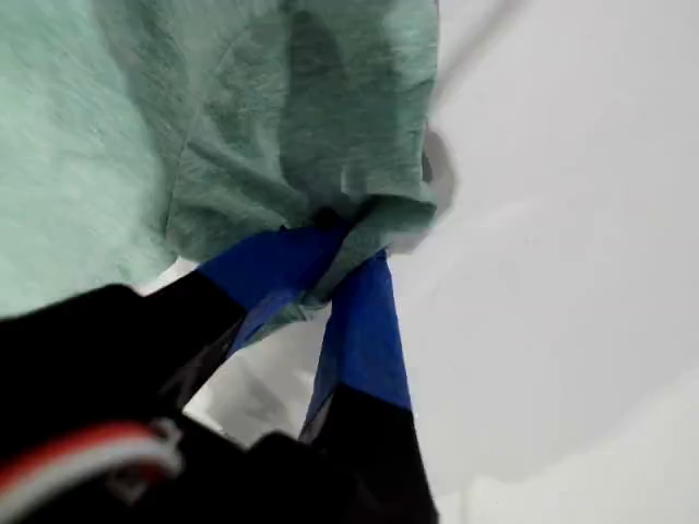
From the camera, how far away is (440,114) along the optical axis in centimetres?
16.1

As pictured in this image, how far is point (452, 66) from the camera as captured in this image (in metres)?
0.15

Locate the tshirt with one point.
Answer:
[110,131]

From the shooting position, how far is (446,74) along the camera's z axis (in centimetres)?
15.6
